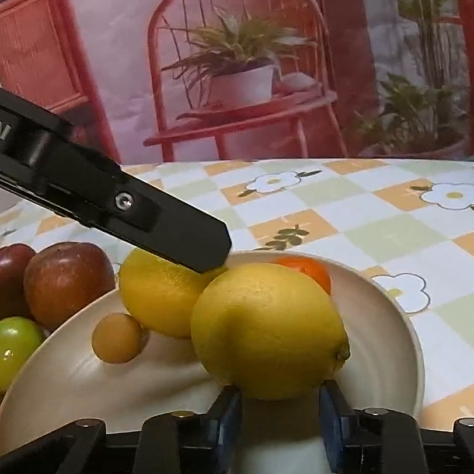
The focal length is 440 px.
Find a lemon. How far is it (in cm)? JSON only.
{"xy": [267, 333], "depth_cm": 14.1}
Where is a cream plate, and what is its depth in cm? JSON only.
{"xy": [280, 472], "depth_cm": 15.6}
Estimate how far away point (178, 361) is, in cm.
22.1
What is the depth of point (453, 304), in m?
0.22
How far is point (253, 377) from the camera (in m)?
0.14
